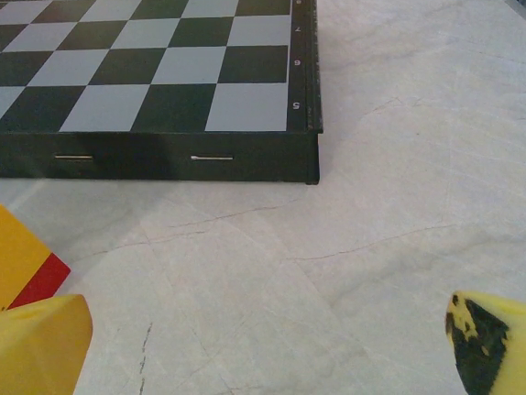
With the picture turned half a revolution, where would the block located at <0, 262> lie relative to the gripper, right or left?
Answer: right
Scanning this image left to right, as in English, would you reach the chessboard located at <147, 75> before or after the centre?
Answer: before
To keep the part of the chessboard located at <147, 75> in the shot while discarding one half, right or left, which half goes?
Answer: right
